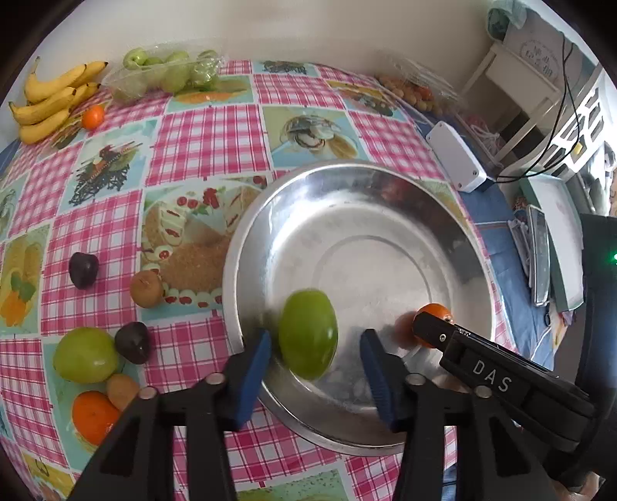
Input: Can you measure the large steel bowl seen at [386, 193] to the white box seen at [457, 156], in centimetres?
Output: 17.8 centimeters
Input: Measure the width of the blurred green apple from the image. In centimetres, please.
Output: 3.6 centimeters
